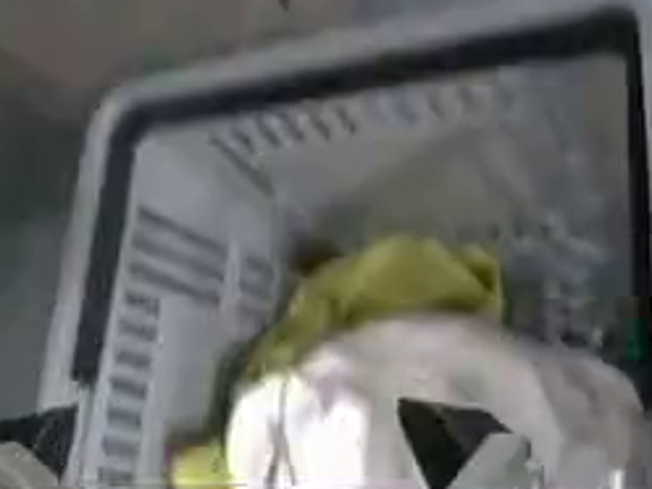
deeper of pixel <256, 356> and the basket at <416, 27> ... Pixel <256, 356>.
deeper of pixel <222, 203> and pixel <603, 169> ... Pixel <222, 203>.
real distance the basket at <416, 27> to pixel <256, 356> ... 19.8 cm.
pixel <603, 169>–pixel <222, 203> distance ... 18.3 cm.
measured depth of pixel <406, 316> ... 43.3 cm.
camera depth of pixel <116, 258> ... 40.1 cm.
pixel <395, 145> observed depth ... 39.7 cm.
Euclidean pixel <116, 258>–pixel <395, 145> ... 13.9 cm.
